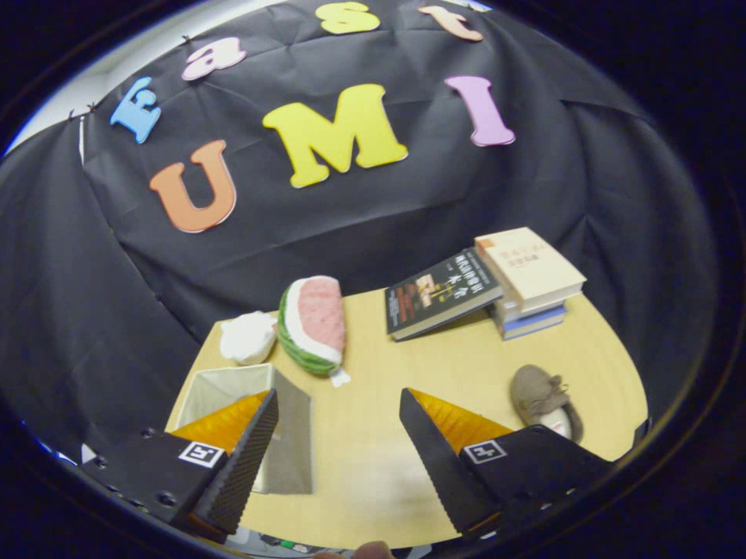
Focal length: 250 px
[request] Would light from a torch held at the watermelon-slice plush toy near <312, 317> have to travel left or right across the picture to reach the shoe near <541, 397>?
Options: right | left
[reply] right
[request] From the camera's view, does putting your hand on the left side of the watermelon-slice plush toy near <312, 317> and pushing move the watermelon-slice plush toy near <312, 317> toward the dark book near <454, 288>?
Options: yes | no
[reply] yes
[request] Does the shoe near <541, 397> come after or before the image centre in a right-to-left scan?
Options: after | before
[reply] before
